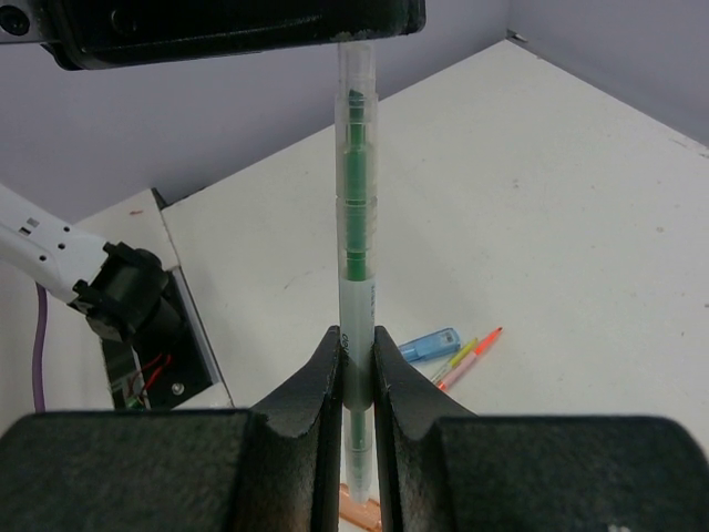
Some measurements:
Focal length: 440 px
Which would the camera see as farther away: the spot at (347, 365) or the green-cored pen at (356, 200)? the spot at (347, 365)
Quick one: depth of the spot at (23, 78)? 53.6 cm
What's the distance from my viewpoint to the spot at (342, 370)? 12.5 cm
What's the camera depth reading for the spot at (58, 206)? 66.2 cm
